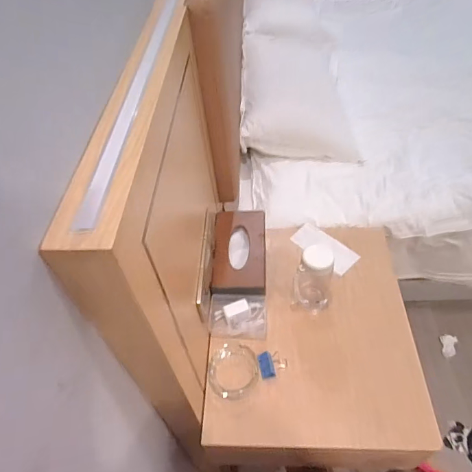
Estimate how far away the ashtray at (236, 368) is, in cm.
80.1
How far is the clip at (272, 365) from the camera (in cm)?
80.3
